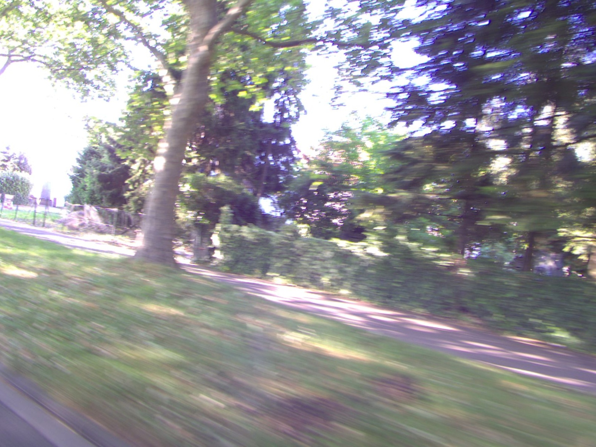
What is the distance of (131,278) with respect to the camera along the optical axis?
21.2 feet

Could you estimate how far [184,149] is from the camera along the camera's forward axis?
7.82 metres

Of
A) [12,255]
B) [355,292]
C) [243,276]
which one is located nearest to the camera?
[12,255]

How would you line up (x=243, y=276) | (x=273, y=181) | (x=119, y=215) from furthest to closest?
(x=119, y=215), (x=273, y=181), (x=243, y=276)

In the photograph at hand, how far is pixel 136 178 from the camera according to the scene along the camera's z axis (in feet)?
71.9

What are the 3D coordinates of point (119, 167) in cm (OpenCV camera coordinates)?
(-1240, -371, 2515)

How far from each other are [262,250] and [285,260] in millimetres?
952

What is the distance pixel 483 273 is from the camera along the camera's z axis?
31.0ft

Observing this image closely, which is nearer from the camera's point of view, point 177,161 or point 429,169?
point 177,161

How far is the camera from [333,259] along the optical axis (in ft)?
37.0

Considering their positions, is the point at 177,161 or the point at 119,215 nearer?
the point at 177,161

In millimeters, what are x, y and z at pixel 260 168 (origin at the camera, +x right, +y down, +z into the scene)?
(-2095, -2934, 20672)

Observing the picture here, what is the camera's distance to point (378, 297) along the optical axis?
10501mm

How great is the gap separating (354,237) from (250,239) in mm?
9085

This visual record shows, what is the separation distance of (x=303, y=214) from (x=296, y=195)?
1.16 meters

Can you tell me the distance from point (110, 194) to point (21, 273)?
63.9 feet

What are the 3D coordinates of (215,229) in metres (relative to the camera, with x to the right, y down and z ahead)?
(-3.20, 0.23, 14.07)

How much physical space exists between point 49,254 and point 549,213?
1033 cm

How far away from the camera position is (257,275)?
39.9 ft

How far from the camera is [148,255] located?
7444mm

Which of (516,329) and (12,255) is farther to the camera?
(516,329)

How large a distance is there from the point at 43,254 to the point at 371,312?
26.0ft

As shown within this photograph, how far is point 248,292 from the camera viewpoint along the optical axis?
30.8 feet
